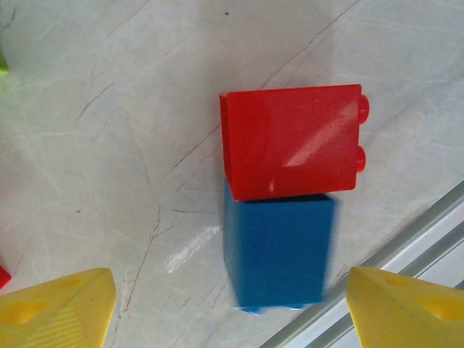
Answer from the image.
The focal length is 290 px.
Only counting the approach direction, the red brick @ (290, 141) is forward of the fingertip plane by 1 centimetre.
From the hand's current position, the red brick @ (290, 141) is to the right.
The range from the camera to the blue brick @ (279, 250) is 9 centimetres.
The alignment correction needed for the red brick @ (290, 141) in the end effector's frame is 2 centimetres to the right and 5 centimetres up.
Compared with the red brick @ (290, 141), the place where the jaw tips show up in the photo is lower.
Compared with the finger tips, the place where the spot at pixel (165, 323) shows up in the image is lower.
